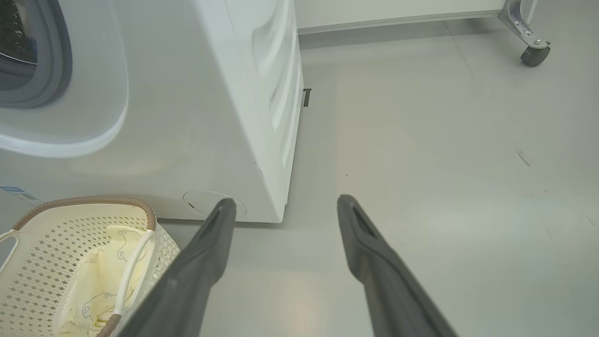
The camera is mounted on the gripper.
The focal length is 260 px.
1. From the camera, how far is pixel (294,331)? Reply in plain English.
It's 36.3 cm away.
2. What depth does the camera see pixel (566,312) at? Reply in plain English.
Roughly 32.9 cm from the viewpoint.
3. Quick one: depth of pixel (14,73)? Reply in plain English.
The depth is 29.2 cm.
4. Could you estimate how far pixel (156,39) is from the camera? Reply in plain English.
I'd say 19.7 cm.
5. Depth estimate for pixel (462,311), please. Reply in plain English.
Pixel (462,311) sits about 35.1 cm away.
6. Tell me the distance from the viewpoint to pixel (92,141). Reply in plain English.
It's about 32.9 cm away.
